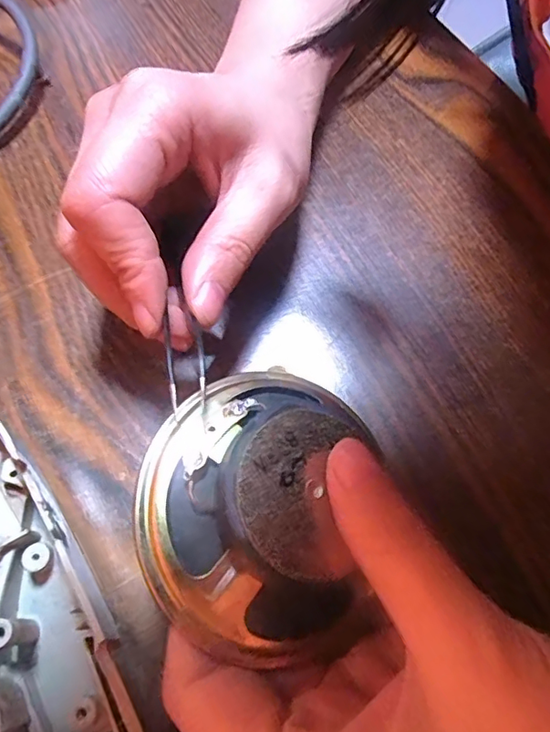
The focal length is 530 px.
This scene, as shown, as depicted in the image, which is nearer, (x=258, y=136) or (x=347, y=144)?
(x=258, y=136)

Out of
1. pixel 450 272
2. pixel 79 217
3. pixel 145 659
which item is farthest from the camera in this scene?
pixel 450 272

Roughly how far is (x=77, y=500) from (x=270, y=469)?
0.261 feet

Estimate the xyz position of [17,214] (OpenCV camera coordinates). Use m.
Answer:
(-0.107, -0.064, 0.221)

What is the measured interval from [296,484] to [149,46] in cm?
24.6

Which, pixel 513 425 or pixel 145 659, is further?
pixel 513 425

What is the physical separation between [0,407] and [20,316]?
0.036 metres

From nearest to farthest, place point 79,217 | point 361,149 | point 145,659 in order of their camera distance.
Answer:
point 79,217, point 145,659, point 361,149

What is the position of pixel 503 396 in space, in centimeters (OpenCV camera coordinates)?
(8.4, 1.1, 19.3)

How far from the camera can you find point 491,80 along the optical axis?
25.1cm

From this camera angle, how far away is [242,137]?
16.1cm

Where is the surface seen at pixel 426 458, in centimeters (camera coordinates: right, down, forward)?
(5.2, 3.1, 18.2)

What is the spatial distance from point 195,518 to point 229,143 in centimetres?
10.9

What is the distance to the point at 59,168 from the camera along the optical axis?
0.231m

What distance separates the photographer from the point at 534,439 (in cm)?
18.7

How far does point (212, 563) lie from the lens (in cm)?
13.1

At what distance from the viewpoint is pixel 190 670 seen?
0.414 feet

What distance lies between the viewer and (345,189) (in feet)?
0.756

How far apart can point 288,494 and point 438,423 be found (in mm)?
82

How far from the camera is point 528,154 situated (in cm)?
24.0

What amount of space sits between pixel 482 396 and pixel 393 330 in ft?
0.133

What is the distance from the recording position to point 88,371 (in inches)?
7.62

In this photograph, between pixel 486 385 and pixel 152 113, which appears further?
pixel 486 385
